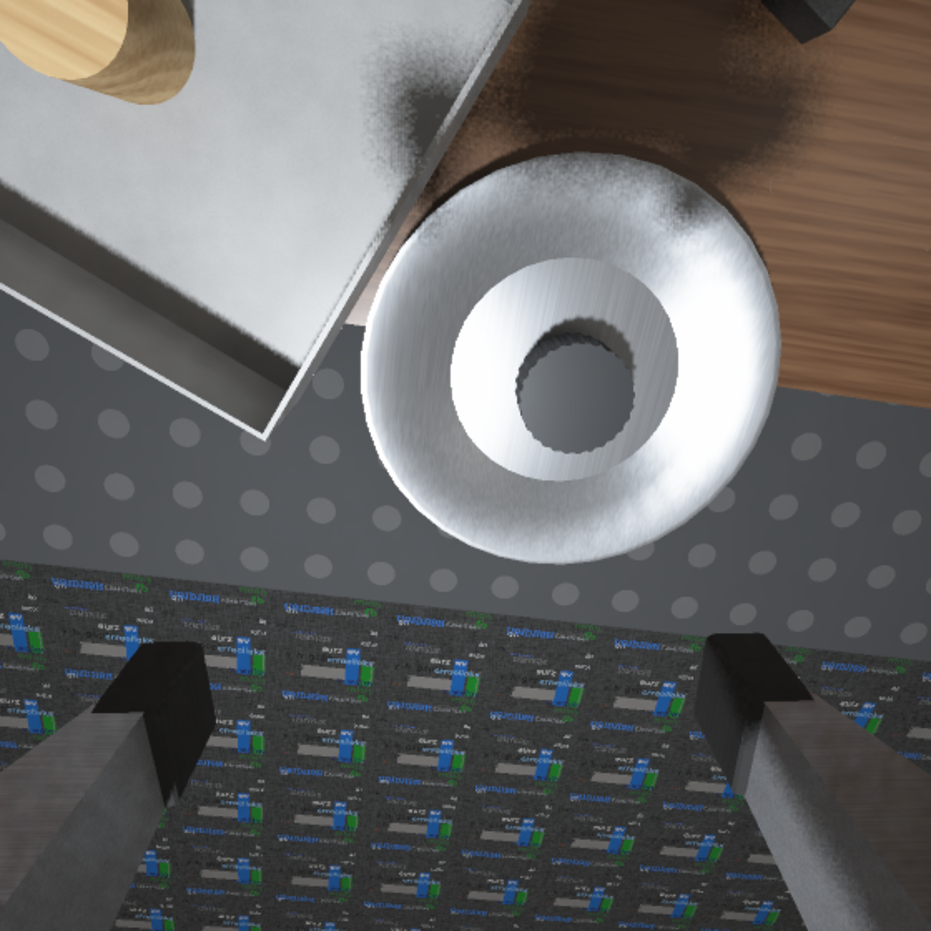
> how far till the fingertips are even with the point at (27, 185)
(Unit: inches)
Roughly 9.3 in.
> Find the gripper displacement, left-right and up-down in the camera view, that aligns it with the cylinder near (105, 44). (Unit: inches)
Shift it 4.9 in to the left and 5.4 in up.
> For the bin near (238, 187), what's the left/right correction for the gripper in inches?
4.0 in to the left, approximately.
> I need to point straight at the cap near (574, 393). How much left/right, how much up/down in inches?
Shift 2.4 in to the right and 0.0 in up.
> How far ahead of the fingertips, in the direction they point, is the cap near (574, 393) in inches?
8.2 in from the fingertips.
